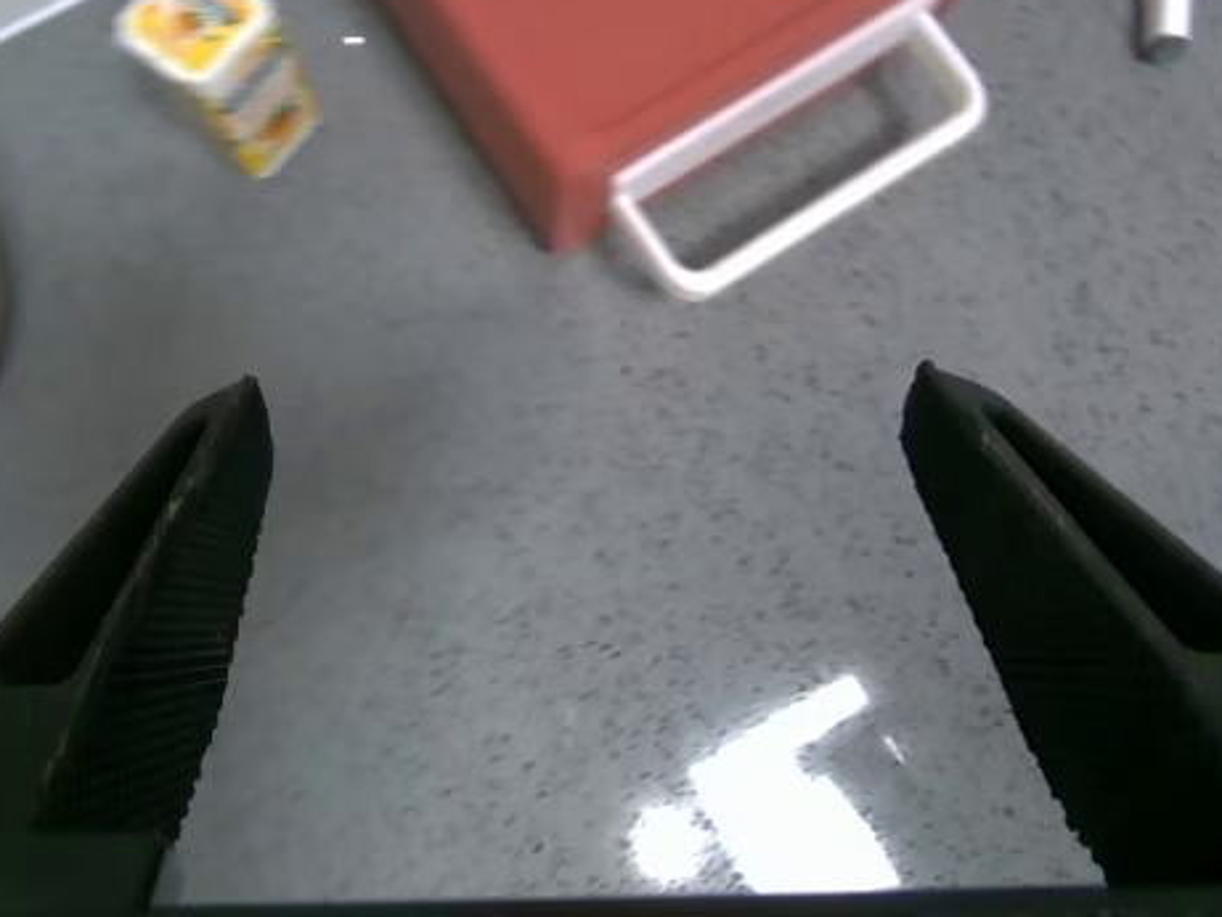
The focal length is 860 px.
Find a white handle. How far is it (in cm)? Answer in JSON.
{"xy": [902, 27], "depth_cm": 32.6}
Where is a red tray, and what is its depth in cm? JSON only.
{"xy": [592, 56], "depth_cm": 29.8}
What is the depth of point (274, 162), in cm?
36.3
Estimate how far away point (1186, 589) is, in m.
0.078
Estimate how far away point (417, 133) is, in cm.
37.2
